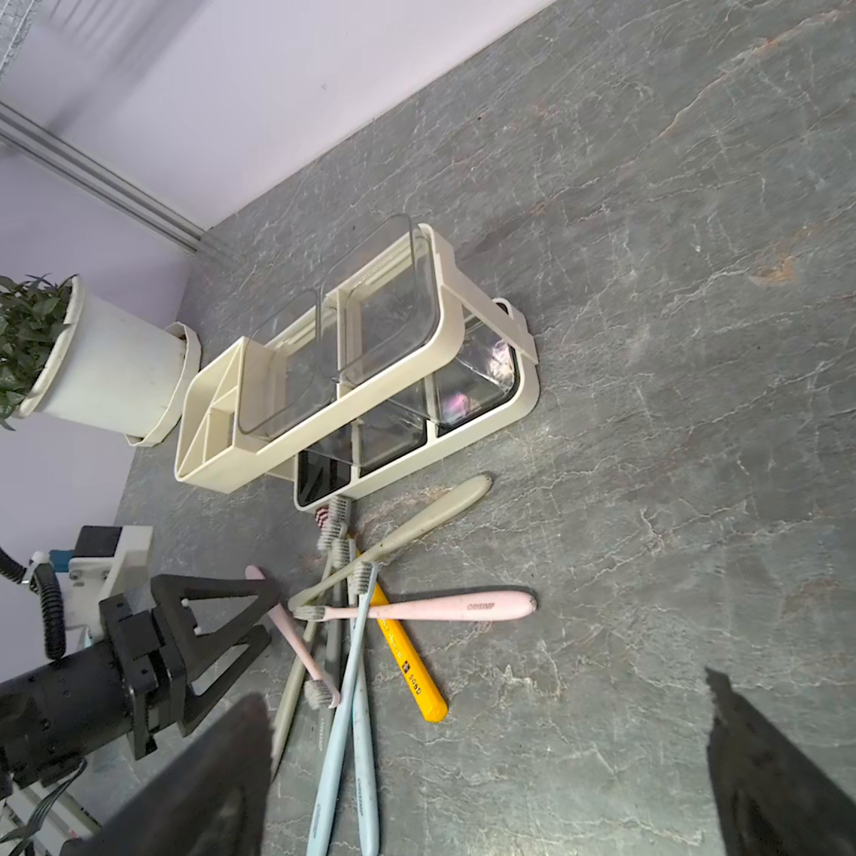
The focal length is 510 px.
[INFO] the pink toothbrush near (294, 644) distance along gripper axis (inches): 8.2
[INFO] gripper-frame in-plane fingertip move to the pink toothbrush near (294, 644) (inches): 5.7 left; 8.1 down
